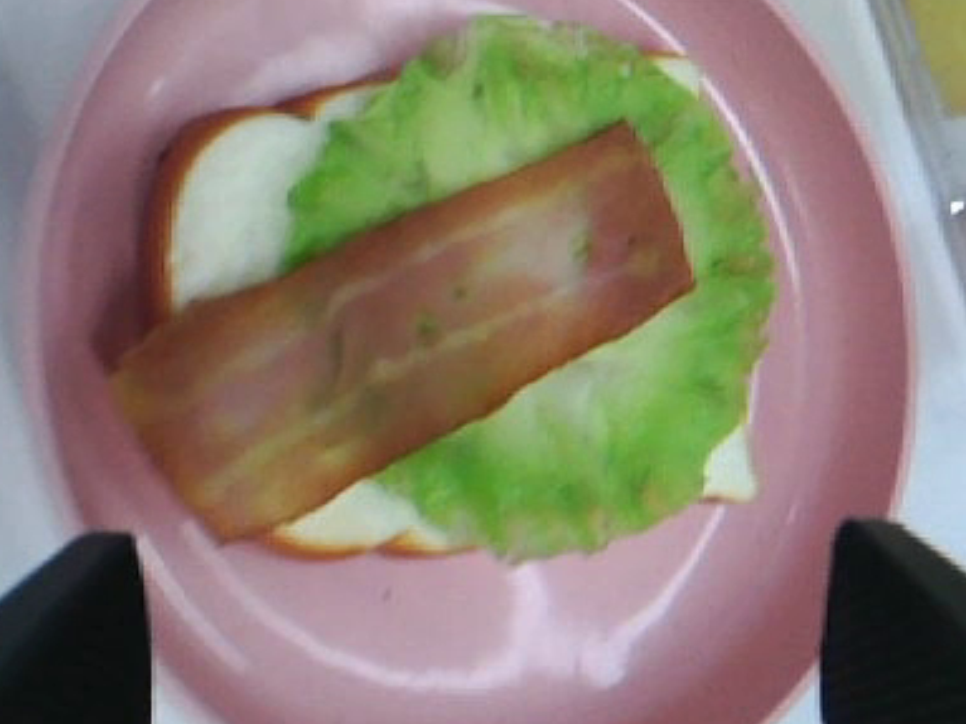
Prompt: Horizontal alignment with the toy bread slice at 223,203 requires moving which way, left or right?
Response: Left

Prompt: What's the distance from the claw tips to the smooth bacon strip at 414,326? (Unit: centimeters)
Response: Roughly 12.5 centimeters

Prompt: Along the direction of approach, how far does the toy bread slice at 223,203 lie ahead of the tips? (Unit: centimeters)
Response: Roughly 13.0 centimeters

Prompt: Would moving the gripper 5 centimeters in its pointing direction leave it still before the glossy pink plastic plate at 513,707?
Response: Yes

